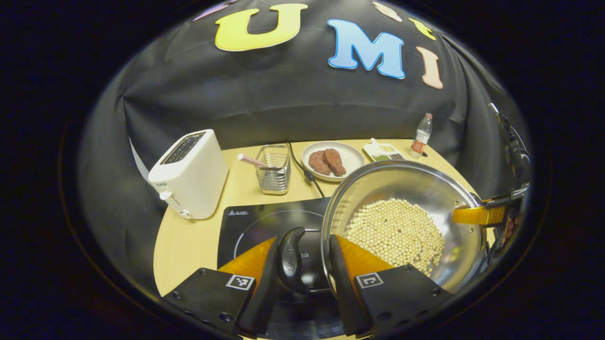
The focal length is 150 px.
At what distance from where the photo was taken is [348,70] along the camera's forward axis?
17.30 inches

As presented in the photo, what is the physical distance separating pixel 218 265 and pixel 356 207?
0.28m

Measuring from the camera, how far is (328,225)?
14.4cm

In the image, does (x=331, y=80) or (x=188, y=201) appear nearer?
(x=188, y=201)

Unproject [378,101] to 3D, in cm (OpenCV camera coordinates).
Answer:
(33.8, -35.4, 54.3)

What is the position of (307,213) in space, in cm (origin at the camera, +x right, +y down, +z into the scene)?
(1.1, 9.6, 30.1)

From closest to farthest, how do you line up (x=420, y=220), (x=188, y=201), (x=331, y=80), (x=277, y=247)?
(x=277, y=247) → (x=420, y=220) → (x=188, y=201) → (x=331, y=80)

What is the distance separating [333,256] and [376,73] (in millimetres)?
702

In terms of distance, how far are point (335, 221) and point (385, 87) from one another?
0.67m

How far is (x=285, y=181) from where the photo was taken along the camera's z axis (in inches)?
15.86

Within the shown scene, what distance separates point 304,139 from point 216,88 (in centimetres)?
43.8

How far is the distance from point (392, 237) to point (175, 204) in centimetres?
45.2

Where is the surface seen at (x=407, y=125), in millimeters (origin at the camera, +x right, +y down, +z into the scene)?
(564, -285, 635)

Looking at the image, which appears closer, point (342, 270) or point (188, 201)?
point (342, 270)

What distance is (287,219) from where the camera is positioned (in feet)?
0.95

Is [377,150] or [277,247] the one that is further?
[377,150]

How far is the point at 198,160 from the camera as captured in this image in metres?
0.30

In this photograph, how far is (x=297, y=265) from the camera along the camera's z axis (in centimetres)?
10.2

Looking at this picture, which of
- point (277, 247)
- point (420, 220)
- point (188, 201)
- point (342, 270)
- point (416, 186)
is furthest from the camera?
point (188, 201)

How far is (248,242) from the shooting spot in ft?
0.80

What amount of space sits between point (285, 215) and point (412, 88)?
0.82m

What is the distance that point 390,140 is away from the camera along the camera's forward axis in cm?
67.1

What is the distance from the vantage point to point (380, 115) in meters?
0.59
